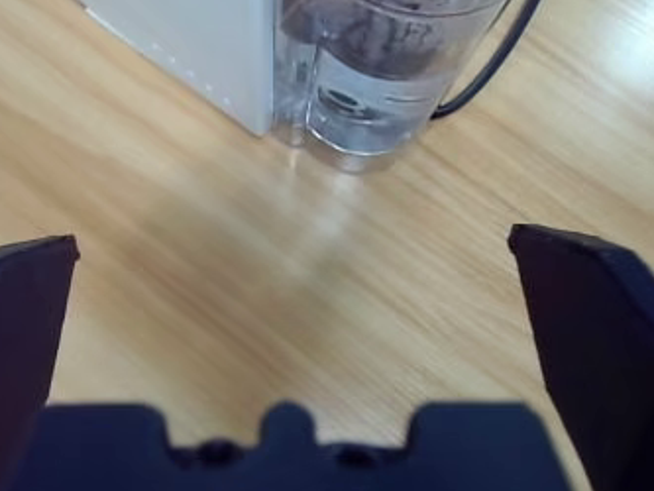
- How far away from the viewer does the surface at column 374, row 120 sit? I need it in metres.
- 0.260 meters.
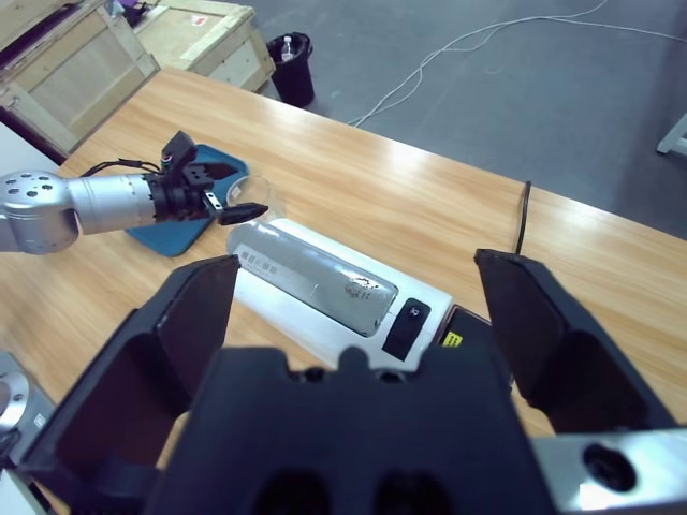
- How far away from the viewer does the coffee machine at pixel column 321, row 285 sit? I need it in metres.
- 0.271 meters.
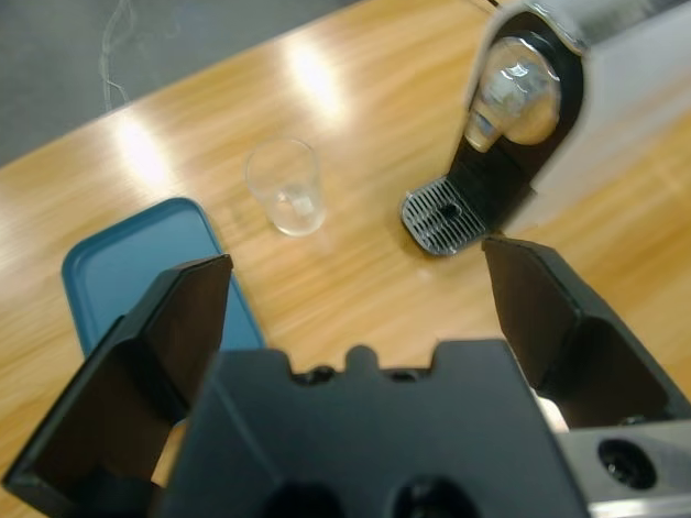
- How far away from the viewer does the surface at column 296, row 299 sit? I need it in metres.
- 0.358 meters.
